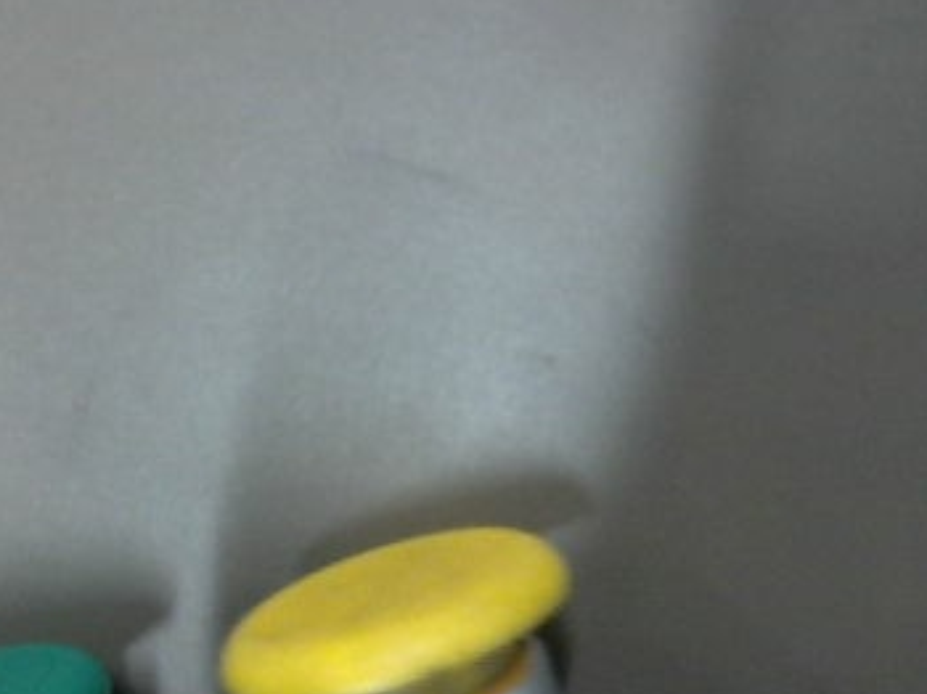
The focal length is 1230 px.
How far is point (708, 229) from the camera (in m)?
0.145
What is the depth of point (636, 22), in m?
0.142
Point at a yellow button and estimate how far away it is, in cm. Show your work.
Position in the image: (417, 607)
Opposite edges: (224, 673), (563, 560)
Apparent size = sqrt((563 - 224)**2 + (673 - 560)**2) = 357 px
True size ~ 3.9 cm
Depth = focal length * true size / apparent size = 1230 * 3.9 / 357 = 13.4 cm
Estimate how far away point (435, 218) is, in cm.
14.8
